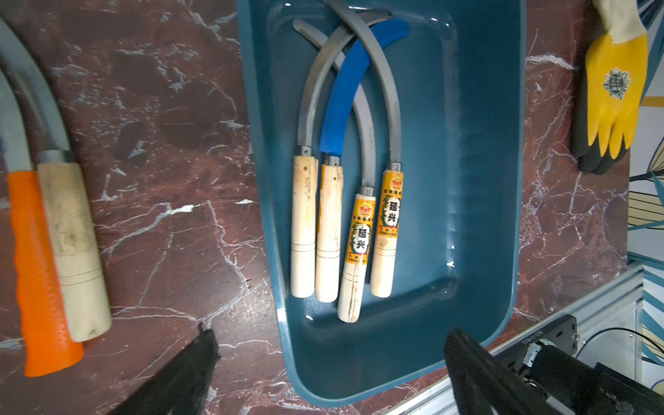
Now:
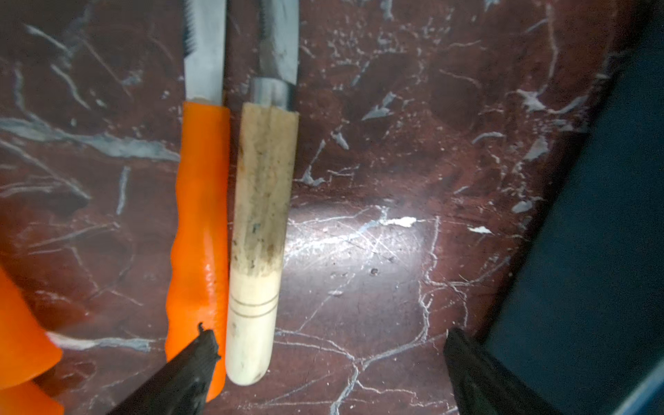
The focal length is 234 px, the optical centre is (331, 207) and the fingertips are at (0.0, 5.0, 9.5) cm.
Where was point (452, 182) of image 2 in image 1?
[206, 177]
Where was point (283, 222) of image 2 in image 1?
[80, 220]
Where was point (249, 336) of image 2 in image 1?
[74, 299]
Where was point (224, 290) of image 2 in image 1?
[54, 275]
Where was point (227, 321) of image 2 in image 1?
[61, 296]
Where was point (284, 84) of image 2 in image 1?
[60, 151]
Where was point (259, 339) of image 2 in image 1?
[84, 299]
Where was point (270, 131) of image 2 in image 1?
[50, 173]
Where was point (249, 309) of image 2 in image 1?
[68, 279]
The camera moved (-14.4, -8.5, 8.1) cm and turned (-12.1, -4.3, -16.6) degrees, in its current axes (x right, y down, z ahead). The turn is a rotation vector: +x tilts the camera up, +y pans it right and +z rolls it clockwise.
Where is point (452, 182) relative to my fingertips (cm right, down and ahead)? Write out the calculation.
In image 1: (206, 177)
Lens distortion: small
Without the rotation = (206, 177) rotated by (12.1, 4.3, 16.6) degrees = (241, 93)
Disparity in x = 241 - 452 = -211 px
Pixels from centre = 241 - 331 = -90 px
Depth = (focal length × move right - pixels from centre × move ahead) / disparity = (234 × (-14.4) - (-90) × 8.1) / (-211) = (-3369.6 - (-729)) / (-211) = -2640.6 / (-211) = 12.5 cm
Right of the camera = (x - centre x) × depth / focal length = (452 - 331) × 12.5 / 234 = 6.5 cm
Down from the camera = (y - centre y) × depth / focal length = (182 - 207) × 12.5 / 234 = -1.3 cm
Offset = (right, down, depth) - fingertips = (6.5, -1.3, 12.5) - (0.0, 5.0, 9.5) = (6.5, -6.3, 3.0) cm
Would the fingertips close on that exact spot? no
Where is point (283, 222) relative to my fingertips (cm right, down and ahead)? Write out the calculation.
In image 1: (80, 220)
Lens distortion: small
Without the rotation = (80, 220) rotated by (12.1, 4.3, 16.6) degrees = (119, 104)
Disparity in x = 119 - 283 = -164 px
Pixels from centre = 119 - 331 = -212 px
Depth = (focal length × move right - pixels from centre × move ahead) / disparity = (234 × (-14.4) - (-212) × 8.1) / (-164) = (-3369.6 - (-1717.2)) / (-164) = -1652.4 / (-164) = 10.1 cm
Right of the camera = (x - centre x) × depth / focal length = (283 - 331) × 10.1 / 234 = -2.1 cm
Down from the camera = (y - centre y) × depth / focal length = (222 - 207) × 10.1 / 234 = 0.6 cm
Offset = (right, down, depth) - fingertips = (-2.1, 0.6, 10.1) - (0.0, 5.0, 9.5) = (-2.1, -4.4, 0.6) cm
Would the fingertips close on that exact spot? no
